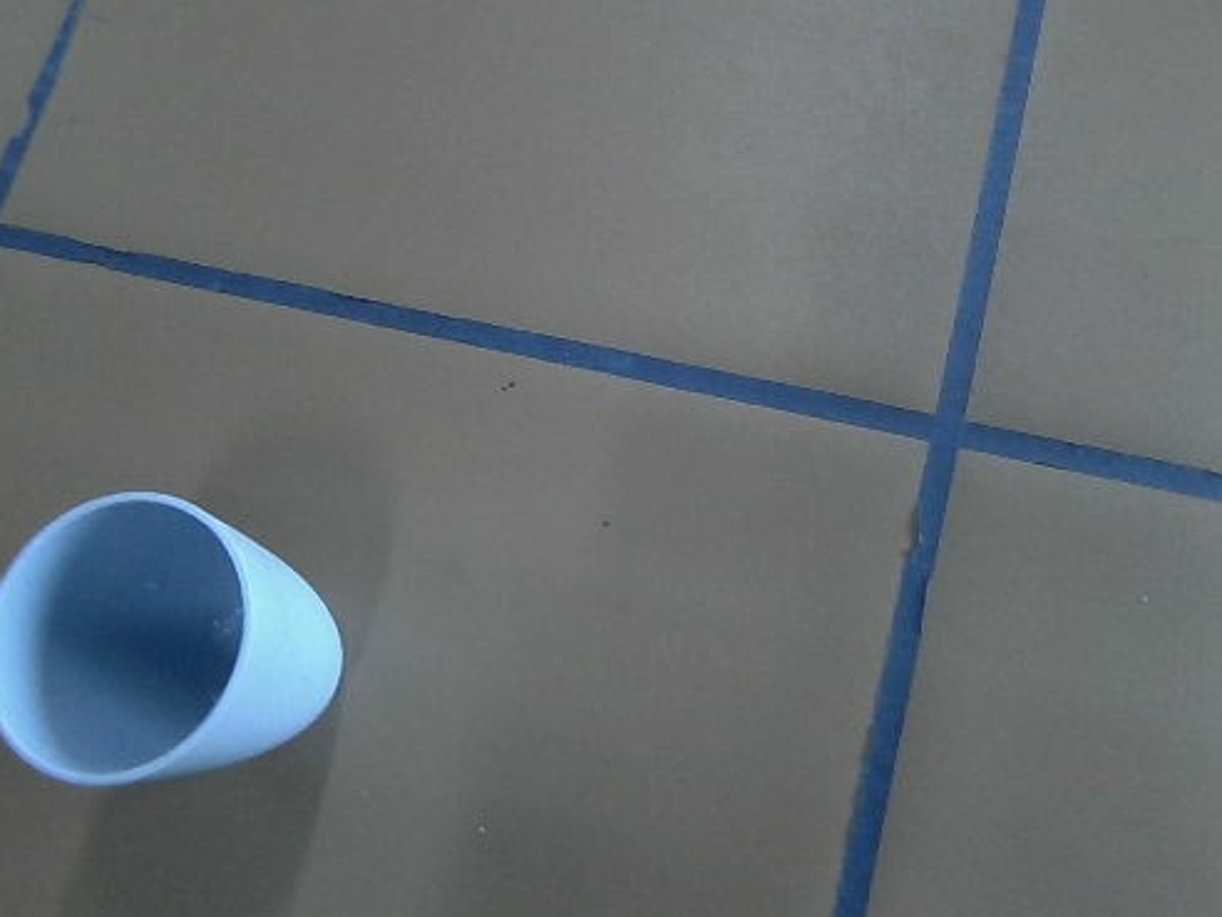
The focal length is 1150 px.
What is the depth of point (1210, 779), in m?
0.362
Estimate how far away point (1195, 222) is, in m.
0.414
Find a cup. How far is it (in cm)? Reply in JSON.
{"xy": [155, 647], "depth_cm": 39.8}
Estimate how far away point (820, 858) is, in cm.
37.0
